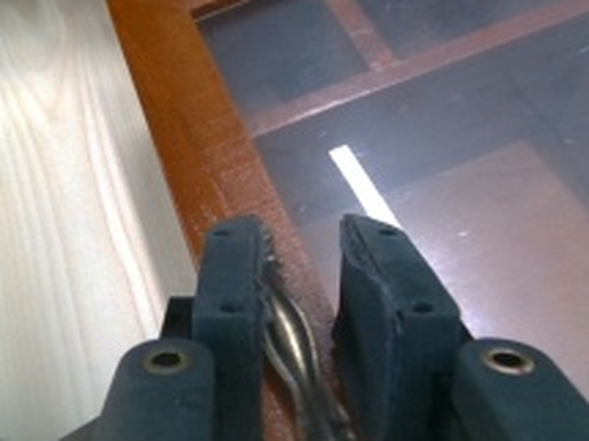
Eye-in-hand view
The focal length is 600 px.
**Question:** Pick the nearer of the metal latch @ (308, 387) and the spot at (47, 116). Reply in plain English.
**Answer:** The metal latch @ (308, 387).

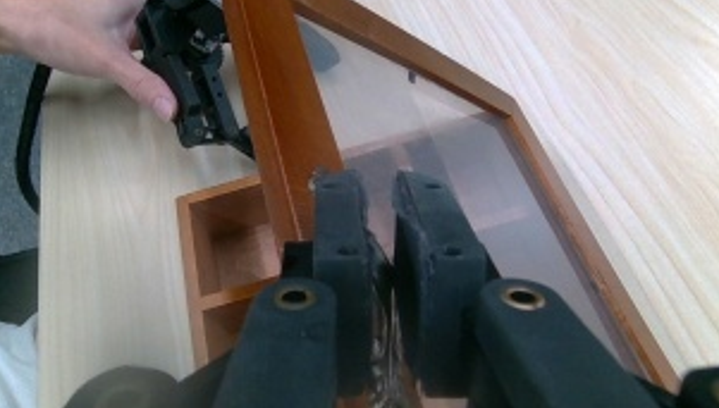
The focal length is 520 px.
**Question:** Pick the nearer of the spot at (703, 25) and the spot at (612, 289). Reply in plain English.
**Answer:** The spot at (612, 289).

